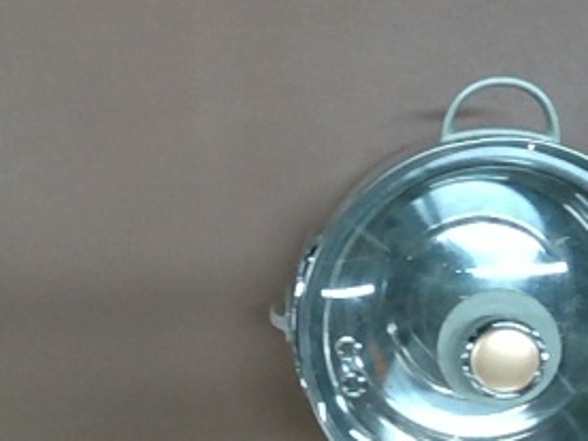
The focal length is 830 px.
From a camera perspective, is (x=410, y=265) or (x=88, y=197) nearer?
(x=410, y=265)

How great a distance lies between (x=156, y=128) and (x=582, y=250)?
32.5cm

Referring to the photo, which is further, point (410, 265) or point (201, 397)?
point (201, 397)

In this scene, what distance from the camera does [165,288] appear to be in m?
0.649

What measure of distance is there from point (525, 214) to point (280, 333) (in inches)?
8.21

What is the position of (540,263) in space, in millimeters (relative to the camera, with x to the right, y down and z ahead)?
(176, 31, 576)

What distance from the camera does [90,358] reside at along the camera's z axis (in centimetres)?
66.1

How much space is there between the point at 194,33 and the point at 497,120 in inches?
9.20

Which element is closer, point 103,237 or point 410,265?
point 410,265

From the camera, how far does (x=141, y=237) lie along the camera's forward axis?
25.55 inches

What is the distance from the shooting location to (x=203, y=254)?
644mm

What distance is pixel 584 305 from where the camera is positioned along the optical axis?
22.00 inches

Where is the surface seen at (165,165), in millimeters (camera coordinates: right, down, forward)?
(-96, -41, 643)

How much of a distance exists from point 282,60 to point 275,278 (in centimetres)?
16.3

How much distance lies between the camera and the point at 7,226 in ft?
2.172

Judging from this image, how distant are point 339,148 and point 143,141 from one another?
14.9 centimetres

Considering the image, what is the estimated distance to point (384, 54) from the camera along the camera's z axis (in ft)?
2.021

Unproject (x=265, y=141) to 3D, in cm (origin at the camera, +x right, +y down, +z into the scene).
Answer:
(-2.0, -5.8, 63.2)

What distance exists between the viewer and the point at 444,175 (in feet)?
1.647

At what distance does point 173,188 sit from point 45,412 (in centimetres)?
20.8

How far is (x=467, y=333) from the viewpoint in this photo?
44.8 cm
